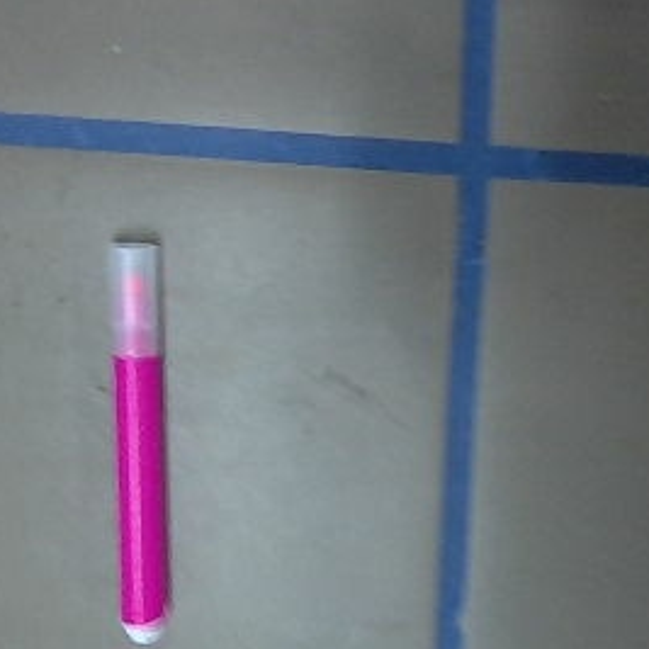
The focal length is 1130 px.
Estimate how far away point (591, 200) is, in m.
0.359
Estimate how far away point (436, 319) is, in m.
0.370
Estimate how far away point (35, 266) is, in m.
0.371
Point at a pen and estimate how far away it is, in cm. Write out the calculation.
Pixel: (134, 261)
Endpoints: (133, 241), (146, 642)
Size in the image = √((146 - 133)² + (642 - 241)²) = 401 px
Real size ≈ 14.0 cm
Depth = focal length × real size / size in the image = 1130 × 14.0 / 401 = 39.5 cm
